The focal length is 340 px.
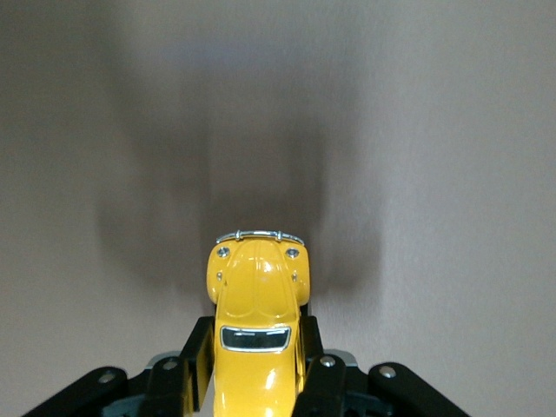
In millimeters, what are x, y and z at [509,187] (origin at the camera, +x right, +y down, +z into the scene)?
(106, -10, 154)

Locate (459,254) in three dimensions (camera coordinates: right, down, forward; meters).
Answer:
(0.085, 0.021, 0.160)

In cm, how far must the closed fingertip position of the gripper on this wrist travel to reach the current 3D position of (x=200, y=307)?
3.2

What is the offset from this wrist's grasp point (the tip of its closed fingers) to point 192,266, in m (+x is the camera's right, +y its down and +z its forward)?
(-0.033, -0.032, 0.004)

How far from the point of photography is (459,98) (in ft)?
0.493

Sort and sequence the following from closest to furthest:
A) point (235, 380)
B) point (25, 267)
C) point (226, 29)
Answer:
point (235, 380)
point (226, 29)
point (25, 267)

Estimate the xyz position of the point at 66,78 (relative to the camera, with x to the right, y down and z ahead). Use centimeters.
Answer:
(-10.2, -6.3, 15.9)

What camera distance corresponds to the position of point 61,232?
0.554 ft

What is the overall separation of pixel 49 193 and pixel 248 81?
11.4 cm

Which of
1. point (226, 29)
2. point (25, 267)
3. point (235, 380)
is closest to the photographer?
point (235, 380)

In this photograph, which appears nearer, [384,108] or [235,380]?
[235,380]

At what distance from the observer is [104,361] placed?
0.177 metres

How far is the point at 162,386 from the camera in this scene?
0.325ft

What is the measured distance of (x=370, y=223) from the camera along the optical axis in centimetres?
16.0

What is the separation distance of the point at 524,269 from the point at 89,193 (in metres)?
0.214

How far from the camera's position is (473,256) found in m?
0.159

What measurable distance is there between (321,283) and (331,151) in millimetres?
64

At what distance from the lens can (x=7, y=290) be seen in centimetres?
17.5

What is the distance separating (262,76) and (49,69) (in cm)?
10.2

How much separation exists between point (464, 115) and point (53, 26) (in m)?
0.194

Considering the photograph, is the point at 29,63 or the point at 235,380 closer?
the point at 235,380

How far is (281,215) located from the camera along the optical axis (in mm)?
162

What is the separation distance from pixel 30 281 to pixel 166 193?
0.288 feet

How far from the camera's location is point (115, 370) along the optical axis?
0.110 meters

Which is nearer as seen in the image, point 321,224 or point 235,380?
point 235,380

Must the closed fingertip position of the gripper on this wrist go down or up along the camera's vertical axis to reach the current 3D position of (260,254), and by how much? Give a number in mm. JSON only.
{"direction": "up", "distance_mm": 42}

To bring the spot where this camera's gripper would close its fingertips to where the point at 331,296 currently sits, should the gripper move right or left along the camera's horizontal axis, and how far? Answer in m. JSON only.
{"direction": "right", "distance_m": 0.036}
